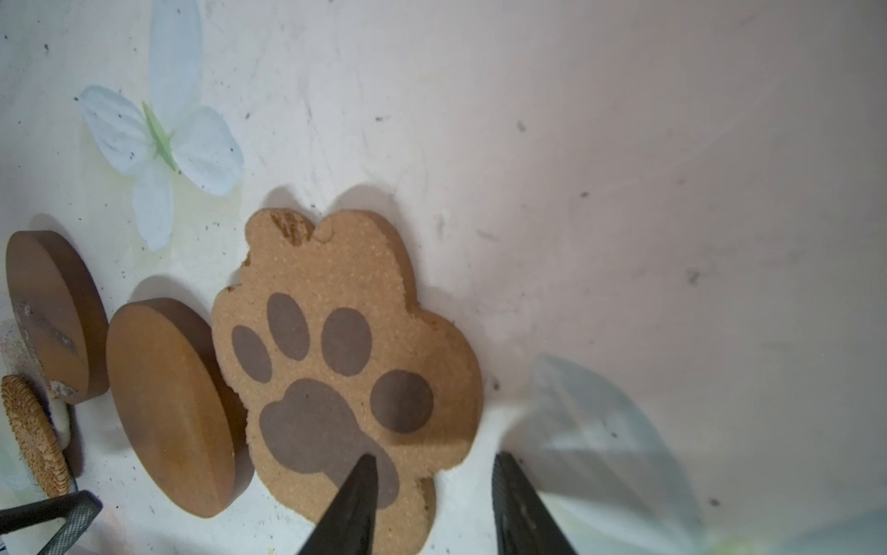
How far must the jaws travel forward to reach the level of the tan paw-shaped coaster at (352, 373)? 22 mm
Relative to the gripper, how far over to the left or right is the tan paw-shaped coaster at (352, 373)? left by 27 mm
